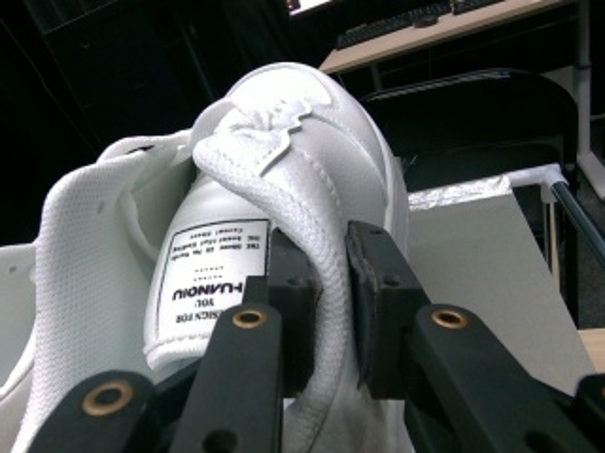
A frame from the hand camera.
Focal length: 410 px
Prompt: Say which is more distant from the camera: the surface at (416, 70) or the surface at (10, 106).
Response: The surface at (416, 70).

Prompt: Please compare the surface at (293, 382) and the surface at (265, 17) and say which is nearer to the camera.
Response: The surface at (293, 382).

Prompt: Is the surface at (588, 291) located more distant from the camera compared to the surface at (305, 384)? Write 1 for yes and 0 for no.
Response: 1

